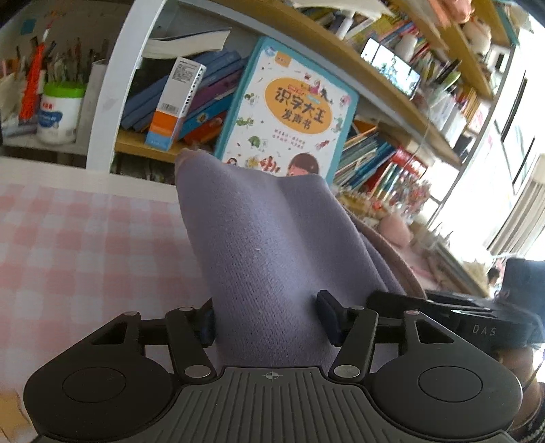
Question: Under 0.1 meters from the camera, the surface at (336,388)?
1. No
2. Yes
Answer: 2

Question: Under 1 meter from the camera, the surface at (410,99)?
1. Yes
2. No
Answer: 1

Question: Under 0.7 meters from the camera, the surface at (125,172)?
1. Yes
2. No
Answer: 1

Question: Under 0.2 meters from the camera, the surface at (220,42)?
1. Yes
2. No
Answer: 2

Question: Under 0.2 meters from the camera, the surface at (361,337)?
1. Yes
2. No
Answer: 1

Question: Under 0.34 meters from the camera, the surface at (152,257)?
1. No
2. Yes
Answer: 2

